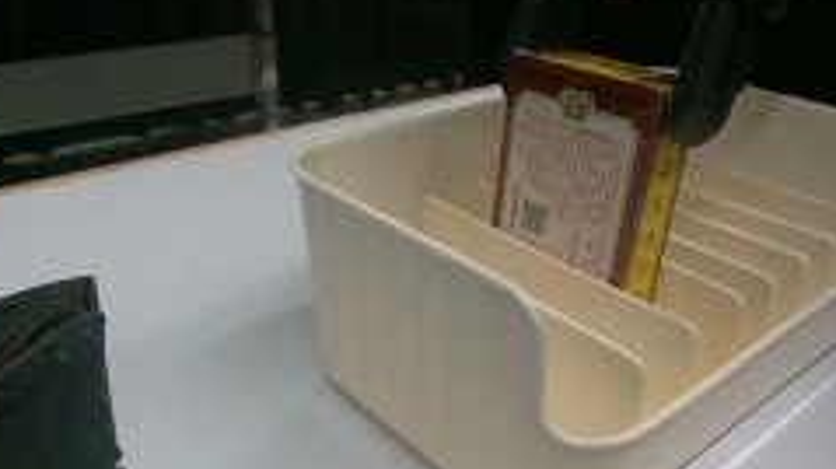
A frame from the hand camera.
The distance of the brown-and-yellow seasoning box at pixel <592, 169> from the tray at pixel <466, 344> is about 3 in.
